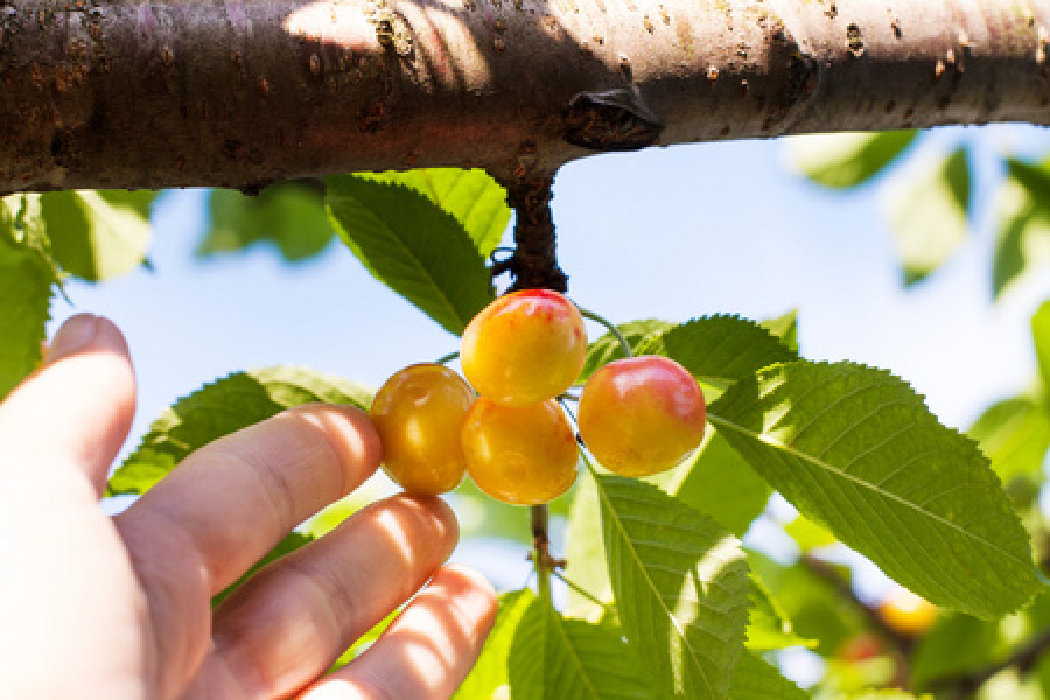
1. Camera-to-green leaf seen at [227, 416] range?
About 0.308m.
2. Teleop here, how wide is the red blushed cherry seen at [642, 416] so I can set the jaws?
Around 0.022m across.
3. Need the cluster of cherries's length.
I'd say 0.058m.
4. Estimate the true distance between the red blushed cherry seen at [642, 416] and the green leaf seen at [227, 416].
roughly 0.089m
